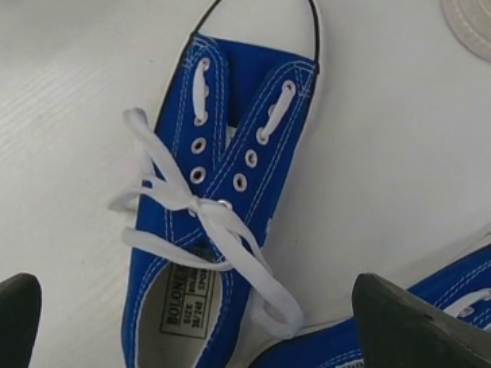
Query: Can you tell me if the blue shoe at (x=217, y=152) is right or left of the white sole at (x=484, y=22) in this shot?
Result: left
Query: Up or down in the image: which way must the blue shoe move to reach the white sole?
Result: up
